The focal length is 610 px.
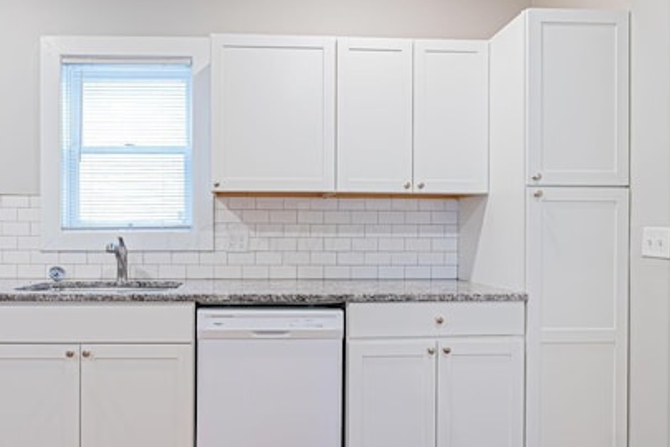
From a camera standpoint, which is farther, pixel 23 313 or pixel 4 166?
pixel 4 166

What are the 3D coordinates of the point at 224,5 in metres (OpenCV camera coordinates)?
(-0.58, -1.12, 3.13)

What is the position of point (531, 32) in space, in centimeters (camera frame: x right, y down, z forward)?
(79, -77, 259)

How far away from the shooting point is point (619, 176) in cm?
262

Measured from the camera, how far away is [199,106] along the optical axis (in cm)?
307

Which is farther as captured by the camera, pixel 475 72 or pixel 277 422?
pixel 475 72

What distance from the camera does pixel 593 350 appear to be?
2.62 metres

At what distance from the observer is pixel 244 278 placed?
10.2ft

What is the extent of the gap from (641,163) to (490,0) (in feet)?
4.23

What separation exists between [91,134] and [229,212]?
32.1 inches

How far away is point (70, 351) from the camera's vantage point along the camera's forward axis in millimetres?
2326

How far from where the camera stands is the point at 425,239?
328 cm

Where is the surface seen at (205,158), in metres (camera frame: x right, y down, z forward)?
(-0.66, -0.33, 3.08)

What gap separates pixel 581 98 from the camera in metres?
2.62

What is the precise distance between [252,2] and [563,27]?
149cm

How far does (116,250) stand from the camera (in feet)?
9.41

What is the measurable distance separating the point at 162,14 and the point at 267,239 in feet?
4.19

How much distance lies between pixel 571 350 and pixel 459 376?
475mm

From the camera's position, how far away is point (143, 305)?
2.38 meters

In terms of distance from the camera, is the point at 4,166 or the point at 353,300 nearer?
the point at 353,300

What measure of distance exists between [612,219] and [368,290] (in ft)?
3.37
